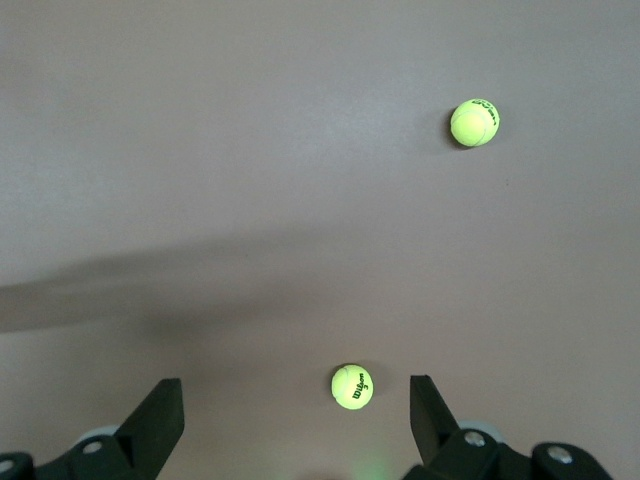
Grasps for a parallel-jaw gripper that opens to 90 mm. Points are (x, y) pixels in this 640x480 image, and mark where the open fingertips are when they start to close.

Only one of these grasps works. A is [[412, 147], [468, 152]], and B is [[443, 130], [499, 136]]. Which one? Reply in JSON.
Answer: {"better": "B", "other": "misses"}

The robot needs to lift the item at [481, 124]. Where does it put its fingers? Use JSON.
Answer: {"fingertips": [[466, 94], [478, 152]]}

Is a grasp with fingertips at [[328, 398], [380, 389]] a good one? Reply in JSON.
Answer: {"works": true}

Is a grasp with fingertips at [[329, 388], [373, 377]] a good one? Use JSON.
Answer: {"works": true}

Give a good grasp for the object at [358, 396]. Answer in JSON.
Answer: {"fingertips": [[326, 388], [377, 379]]}

